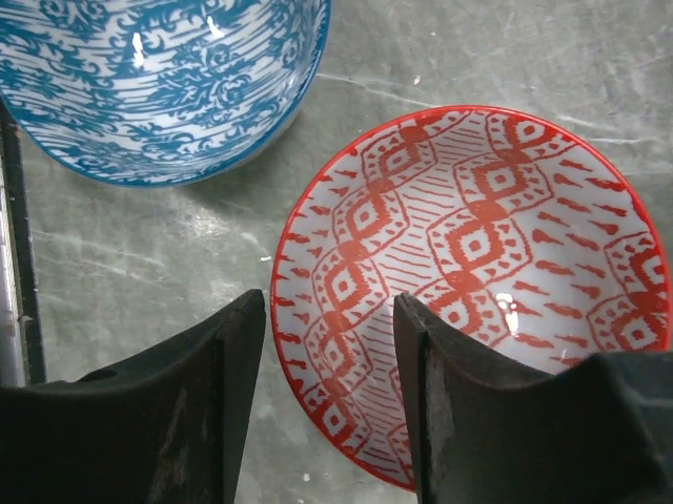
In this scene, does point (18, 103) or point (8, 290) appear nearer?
point (18, 103)

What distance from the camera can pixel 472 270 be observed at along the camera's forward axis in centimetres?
16.8

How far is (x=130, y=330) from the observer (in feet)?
0.626

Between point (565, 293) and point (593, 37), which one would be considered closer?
point (565, 293)

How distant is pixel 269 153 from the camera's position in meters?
0.188

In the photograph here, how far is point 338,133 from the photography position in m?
0.185

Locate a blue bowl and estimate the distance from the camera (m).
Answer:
(158, 74), 0.180 m

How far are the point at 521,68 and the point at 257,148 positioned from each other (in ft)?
0.412

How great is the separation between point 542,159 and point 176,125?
0.145 metres

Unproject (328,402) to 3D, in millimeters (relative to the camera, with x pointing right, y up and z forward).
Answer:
(-5, -49, 131)

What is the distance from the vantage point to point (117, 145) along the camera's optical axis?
161 millimetres

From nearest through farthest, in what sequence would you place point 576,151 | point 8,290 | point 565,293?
point 576,151, point 565,293, point 8,290

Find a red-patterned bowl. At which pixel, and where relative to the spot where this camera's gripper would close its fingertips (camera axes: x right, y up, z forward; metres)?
(474, 263), offset (0.056, 0.011, 0.018)

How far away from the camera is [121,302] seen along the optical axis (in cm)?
19.2

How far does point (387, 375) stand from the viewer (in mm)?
88

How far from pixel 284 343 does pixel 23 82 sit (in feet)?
0.433

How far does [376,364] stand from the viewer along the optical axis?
0.349ft

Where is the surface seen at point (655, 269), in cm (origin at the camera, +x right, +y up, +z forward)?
(9.2, -0.6, 12.1)

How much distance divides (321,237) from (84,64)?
0.405ft
